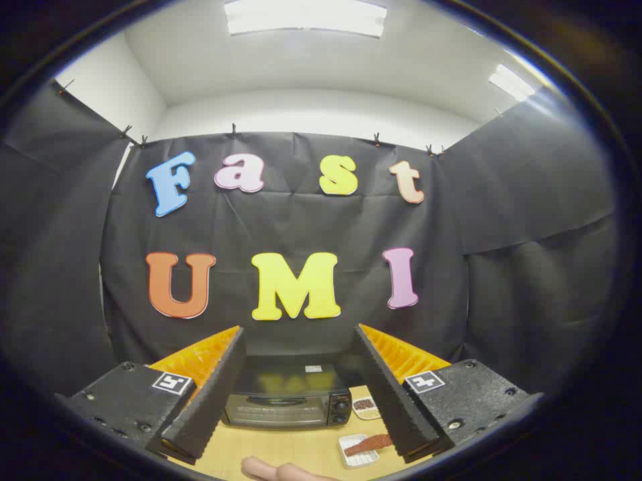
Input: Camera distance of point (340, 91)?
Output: 185.2 cm or so.
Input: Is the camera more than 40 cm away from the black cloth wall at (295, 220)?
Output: yep
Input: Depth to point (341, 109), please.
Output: I'd say 175.2 cm.
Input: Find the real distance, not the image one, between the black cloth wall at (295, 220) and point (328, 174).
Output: Somewhere around 34.8 cm.
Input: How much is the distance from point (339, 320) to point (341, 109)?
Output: Estimated: 209.3 cm.
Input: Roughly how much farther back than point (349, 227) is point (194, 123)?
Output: The gap is 55.1 cm.
